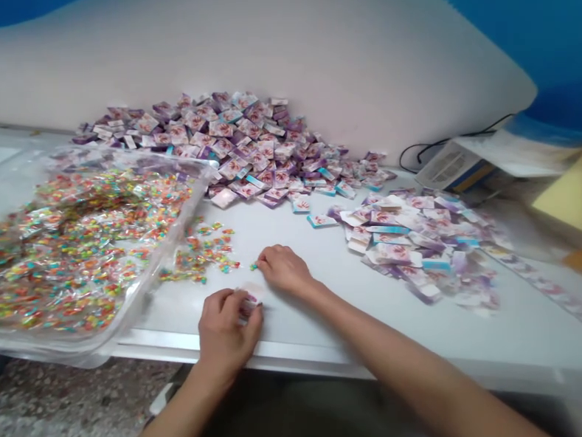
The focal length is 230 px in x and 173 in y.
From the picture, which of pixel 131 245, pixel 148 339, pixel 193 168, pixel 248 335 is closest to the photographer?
pixel 248 335

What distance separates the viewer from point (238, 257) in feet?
1.511

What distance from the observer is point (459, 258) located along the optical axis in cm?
50.3

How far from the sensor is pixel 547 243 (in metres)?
0.676

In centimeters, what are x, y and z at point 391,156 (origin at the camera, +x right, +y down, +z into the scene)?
(32.9, -27.4, 83.9)

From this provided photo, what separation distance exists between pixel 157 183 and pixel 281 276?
14.01 inches

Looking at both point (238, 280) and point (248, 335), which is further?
point (238, 280)

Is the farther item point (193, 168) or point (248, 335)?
point (193, 168)

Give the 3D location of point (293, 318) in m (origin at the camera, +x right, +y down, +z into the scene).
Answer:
(0.003, 0.213, 0.381)

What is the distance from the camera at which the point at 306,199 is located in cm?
62.9

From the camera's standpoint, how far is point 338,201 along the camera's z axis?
0.642 m

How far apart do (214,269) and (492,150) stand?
0.709 m

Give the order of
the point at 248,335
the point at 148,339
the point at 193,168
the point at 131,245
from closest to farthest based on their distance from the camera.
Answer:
the point at 248,335 → the point at 148,339 → the point at 131,245 → the point at 193,168

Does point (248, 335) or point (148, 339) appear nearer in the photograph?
point (248, 335)

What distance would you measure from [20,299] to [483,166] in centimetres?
100.5

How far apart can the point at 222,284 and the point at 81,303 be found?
20.9cm

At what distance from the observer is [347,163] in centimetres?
72.9

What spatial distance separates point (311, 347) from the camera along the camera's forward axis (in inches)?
14.40

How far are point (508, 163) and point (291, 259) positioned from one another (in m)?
0.570

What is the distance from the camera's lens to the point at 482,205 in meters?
0.751

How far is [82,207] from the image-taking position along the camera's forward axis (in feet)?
1.357

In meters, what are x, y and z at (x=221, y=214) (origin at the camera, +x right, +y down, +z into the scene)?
(-0.164, -0.011, 0.532)

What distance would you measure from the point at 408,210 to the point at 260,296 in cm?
40.6
